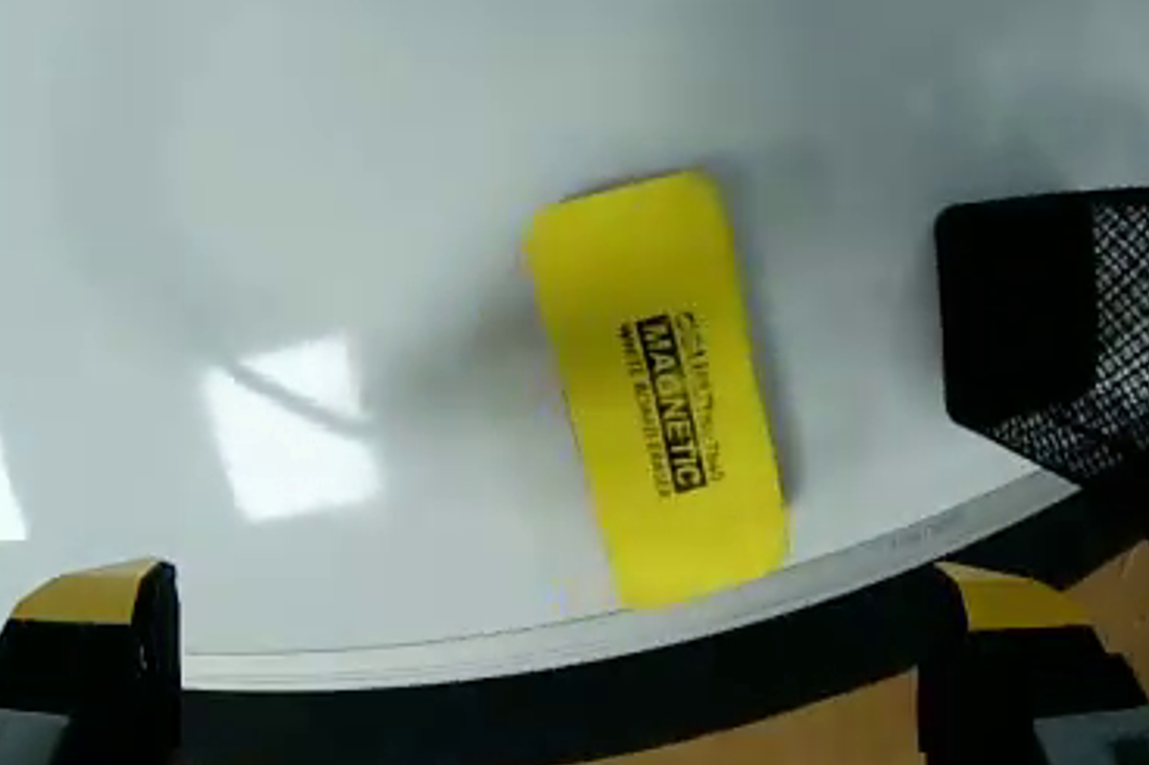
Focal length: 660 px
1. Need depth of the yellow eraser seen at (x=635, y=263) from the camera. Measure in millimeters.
156
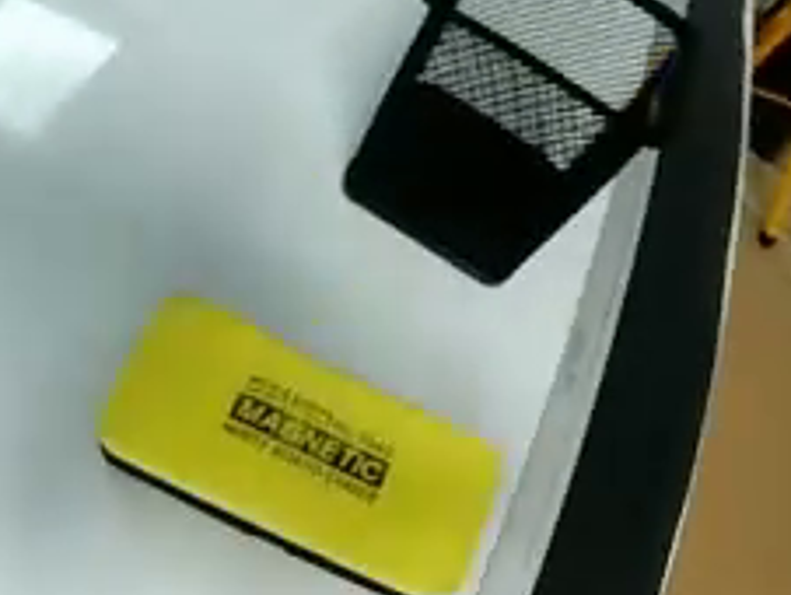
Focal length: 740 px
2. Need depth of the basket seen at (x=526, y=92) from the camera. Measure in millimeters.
187
